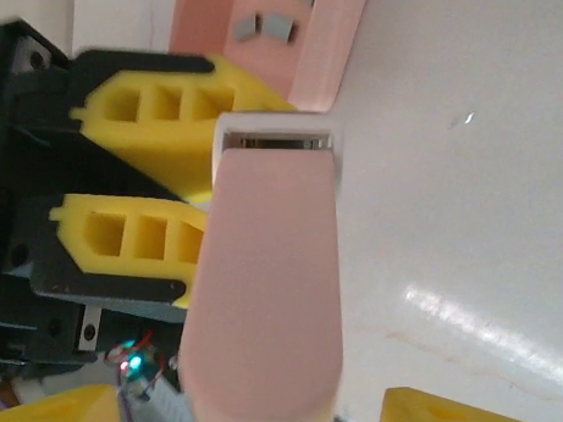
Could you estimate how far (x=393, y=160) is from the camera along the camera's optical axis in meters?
0.26

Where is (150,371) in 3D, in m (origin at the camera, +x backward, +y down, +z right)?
(-0.459, 0.159, -0.129)

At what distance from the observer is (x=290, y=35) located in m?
0.30

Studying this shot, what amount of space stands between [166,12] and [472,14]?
0.28 metres

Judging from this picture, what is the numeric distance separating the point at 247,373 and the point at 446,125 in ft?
0.68

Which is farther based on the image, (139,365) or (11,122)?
(139,365)

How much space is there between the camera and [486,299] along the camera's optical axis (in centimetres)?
22.8

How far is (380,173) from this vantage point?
0.27 meters

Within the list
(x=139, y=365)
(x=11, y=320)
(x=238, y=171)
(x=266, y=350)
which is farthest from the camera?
(x=139, y=365)

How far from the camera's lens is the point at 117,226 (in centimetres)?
12.1

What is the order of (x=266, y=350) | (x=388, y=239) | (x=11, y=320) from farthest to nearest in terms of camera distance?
(x=388, y=239)
(x=11, y=320)
(x=266, y=350)

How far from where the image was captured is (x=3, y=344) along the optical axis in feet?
0.43

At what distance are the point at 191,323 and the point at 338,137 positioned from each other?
53mm

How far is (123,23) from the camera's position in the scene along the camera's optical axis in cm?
47.9

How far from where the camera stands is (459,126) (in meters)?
0.23

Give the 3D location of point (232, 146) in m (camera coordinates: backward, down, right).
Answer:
(-0.105, -0.014, -0.011)

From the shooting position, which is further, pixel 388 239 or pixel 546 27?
pixel 388 239

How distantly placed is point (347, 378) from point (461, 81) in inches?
7.02

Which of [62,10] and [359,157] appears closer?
[359,157]

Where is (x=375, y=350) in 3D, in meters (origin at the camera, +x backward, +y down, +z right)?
(-0.275, 0.080, 0.053)

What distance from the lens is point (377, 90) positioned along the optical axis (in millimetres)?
266

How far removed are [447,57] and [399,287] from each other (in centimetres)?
11.7

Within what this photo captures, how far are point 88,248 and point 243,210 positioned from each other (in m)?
0.05
